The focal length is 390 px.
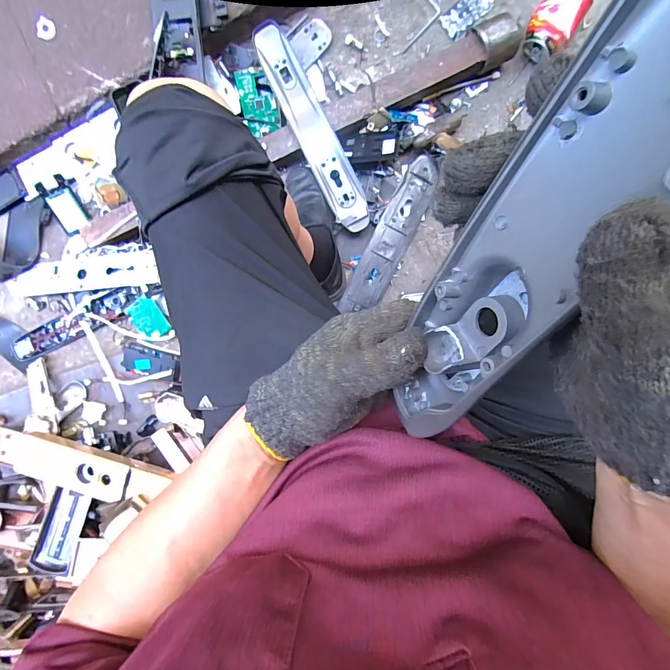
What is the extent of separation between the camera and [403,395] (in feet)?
0.905

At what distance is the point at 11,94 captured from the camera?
82.1cm

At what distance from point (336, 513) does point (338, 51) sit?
859mm

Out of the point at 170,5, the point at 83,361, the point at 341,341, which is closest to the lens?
the point at 341,341

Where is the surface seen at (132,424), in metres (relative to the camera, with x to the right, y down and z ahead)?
(-0.431, 0.190, 0.831)

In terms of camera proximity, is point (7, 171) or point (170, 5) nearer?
point (170, 5)

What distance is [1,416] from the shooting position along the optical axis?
87.5 cm

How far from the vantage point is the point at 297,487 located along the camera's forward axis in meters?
0.281

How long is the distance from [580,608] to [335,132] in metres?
0.752

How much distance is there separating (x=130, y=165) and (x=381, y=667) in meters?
0.371

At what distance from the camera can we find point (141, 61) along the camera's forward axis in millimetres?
773

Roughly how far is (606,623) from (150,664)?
0.768 feet

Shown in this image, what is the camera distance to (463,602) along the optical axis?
0.203 m

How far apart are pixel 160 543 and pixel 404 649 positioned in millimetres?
173

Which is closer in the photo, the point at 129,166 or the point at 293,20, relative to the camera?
the point at 129,166

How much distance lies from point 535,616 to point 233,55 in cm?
96.3

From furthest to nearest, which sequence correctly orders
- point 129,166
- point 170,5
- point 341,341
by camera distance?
point 170,5 → point 129,166 → point 341,341

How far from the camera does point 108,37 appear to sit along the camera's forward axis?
785 mm

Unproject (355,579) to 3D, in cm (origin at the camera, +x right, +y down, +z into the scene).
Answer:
(1.1, 13.7, 21.8)

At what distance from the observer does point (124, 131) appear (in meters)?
0.311

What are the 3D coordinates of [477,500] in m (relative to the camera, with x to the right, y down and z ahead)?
(0.101, 0.118, 0.278)

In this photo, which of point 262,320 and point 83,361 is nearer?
point 262,320

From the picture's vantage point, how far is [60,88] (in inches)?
31.52
